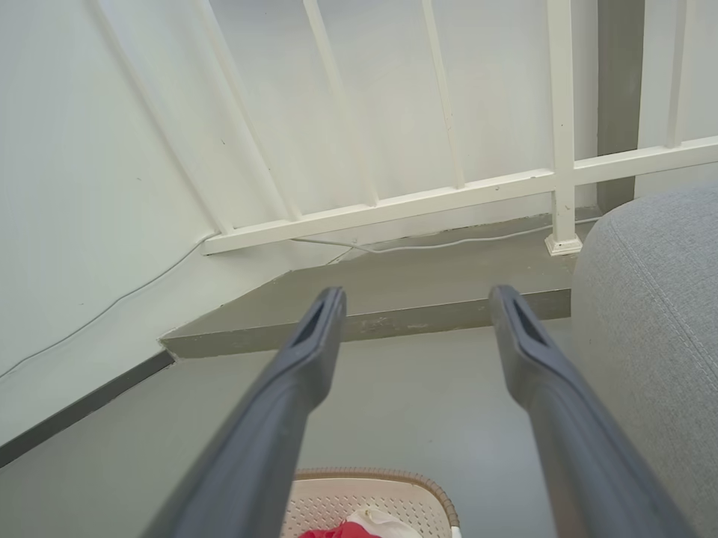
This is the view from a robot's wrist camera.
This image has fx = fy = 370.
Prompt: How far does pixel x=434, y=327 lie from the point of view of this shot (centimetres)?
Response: 76.6 centimeters

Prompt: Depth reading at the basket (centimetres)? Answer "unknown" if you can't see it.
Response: 43.8 centimeters

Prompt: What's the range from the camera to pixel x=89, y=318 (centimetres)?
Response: 89.2 centimeters

